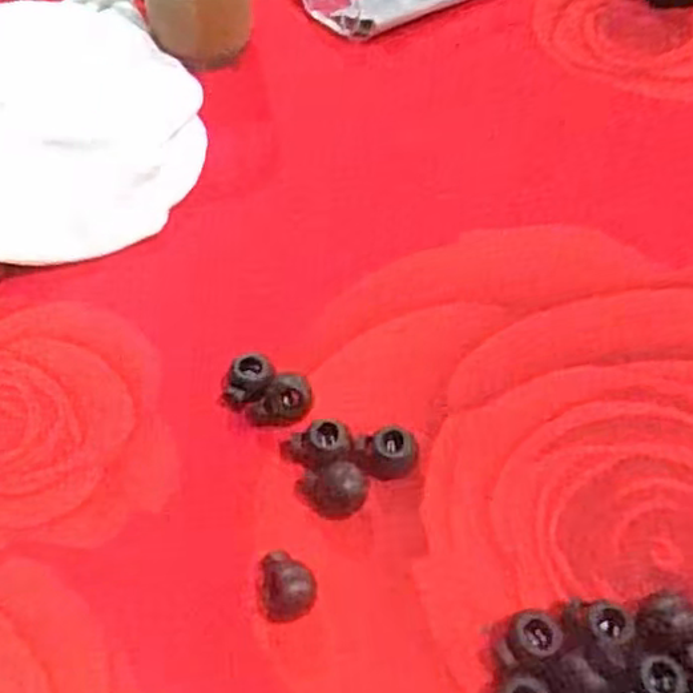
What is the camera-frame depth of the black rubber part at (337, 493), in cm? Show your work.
Opposite edges: (297, 489), (368, 489)
Actual span across the line of sight ~ 2.1 cm
Span in the image = 368 - 297 = 71 px
Focal length ~ 860 px
Distance from the camera = focal length * actual span / span in the image = 860 * 2.1 / 71 = 25.4 cm
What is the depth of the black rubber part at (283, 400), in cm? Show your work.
Opposite edges: (246, 412), (309, 412)
Actual span across the line of sight ~ 2.1 cm
Span in the image = 309 - 246 = 63 px
Distance from the camera = focal length * actual span / span in the image = 860 * 2.1 / 63 = 28.7 cm
